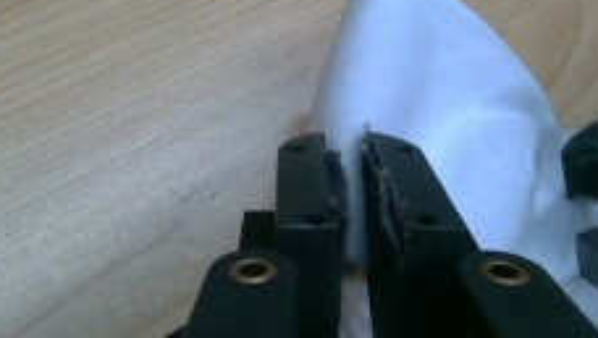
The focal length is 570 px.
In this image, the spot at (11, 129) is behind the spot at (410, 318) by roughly 65 millimeters.
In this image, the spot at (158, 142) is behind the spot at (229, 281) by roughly 79 millimeters.
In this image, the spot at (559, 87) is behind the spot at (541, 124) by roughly 51 millimeters.
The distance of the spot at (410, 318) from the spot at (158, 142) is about 94 millimeters.
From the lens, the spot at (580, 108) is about 197 millimeters away.
